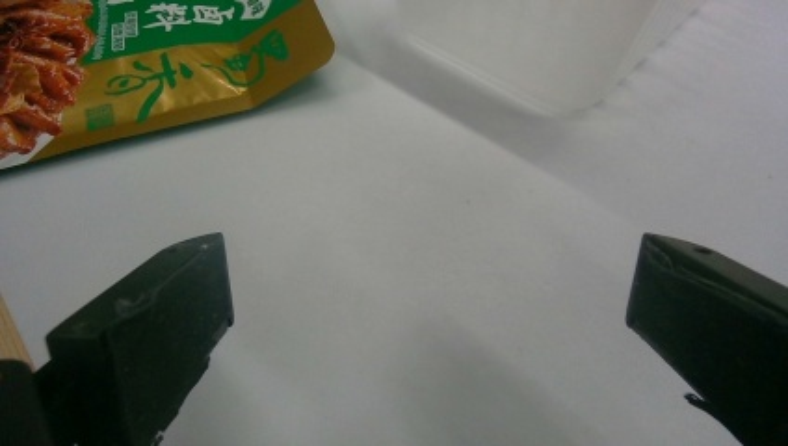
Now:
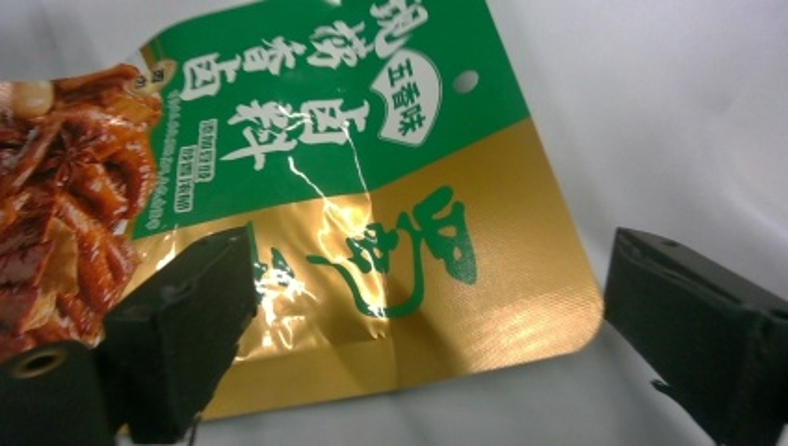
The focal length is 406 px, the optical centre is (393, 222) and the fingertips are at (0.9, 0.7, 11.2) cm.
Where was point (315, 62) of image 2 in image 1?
out of view
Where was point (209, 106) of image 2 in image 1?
[129, 6]
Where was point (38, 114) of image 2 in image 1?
out of view
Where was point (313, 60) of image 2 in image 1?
out of view
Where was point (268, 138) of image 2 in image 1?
[173, 19]
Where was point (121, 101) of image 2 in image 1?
[58, 5]
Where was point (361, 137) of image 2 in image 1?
[230, 21]
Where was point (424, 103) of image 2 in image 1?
[263, 1]
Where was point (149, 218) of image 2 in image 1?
[93, 55]
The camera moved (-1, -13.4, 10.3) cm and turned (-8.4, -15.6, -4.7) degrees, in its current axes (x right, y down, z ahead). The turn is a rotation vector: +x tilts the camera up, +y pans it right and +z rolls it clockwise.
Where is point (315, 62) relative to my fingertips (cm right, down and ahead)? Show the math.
In image 1: out of view, so can't triangulate
Estimated depth ≈ 15.2 cm
Right of the camera = (x − centre x) × depth / focal length = (315 − 393) × 15.2 / 406 = -2.9 cm
Down from the camera = (y − centre y) × depth / focal length = (62 − 222) × 15.2 / 406 = -6.0 cm
Offset = (right, down, depth) − fingertips = (-2.9, -6.0, 15.2) − (0.9, 0.7, 11.2) = (-3.8, -6.7, 4.0) cm
Between the fingers? no
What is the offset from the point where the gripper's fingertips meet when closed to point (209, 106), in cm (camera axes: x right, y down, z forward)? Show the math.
In image 1: (129, 6)
Lens distortion: small
With the camera's turn undone = (129, 6) rotated by (8.4, 15.6, 4.7) degrees = (269, -60)
Shift in y = -60 − 106 = -166 px
Pixels from centre = -60 − 222 = -282 px
Depth = (focal length × move down − pixels from centre × move ahead) / shift = (406 × (-13.4) − (-282) × 10.3) / (-166) = (-5440.4 − (-2904.6)) / (-166) = -2535.8 / (-166) = 15.3 cm
Right of the camera = (x − centre x) × depth / focal length = (209 − 393) × 15.3 / 406 = -6.9 cm
Down from the camera = (y − centre y) × depth / focal length = (106 − 222) × 15.3 / 406 = -4.4 cm
Offset = (right, down, depth) − fingertips = (-6.9, -4.4, 15.3) − (0.9, 0.7, 11.2) = (-7.8, -5.1, 4.1) cm
Between the fingers? no
